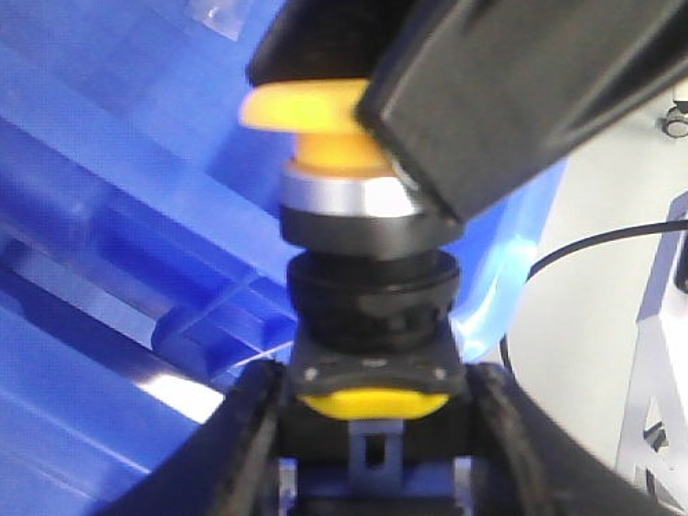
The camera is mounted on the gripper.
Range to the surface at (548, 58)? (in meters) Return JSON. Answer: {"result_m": 0.10}
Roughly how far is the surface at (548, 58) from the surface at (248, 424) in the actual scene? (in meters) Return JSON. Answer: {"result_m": 0.07}
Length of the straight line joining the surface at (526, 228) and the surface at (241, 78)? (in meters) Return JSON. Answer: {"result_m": 0.22}
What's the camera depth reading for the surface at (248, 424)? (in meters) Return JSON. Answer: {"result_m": 0.10}
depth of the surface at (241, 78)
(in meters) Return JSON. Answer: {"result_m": 0.37}
